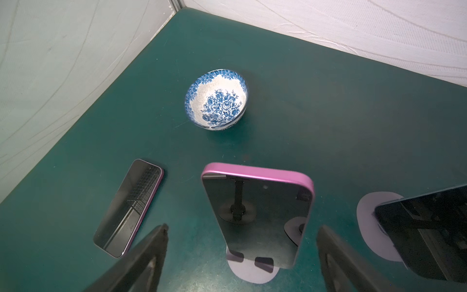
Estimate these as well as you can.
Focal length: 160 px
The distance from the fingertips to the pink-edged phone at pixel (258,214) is 27 mm.
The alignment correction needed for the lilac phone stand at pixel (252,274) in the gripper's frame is 16 mm right and 178 mm down.
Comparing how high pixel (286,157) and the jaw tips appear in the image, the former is higher.
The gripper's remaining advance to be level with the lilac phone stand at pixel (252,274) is 66 mm.
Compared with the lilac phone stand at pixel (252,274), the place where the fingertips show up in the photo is higher.
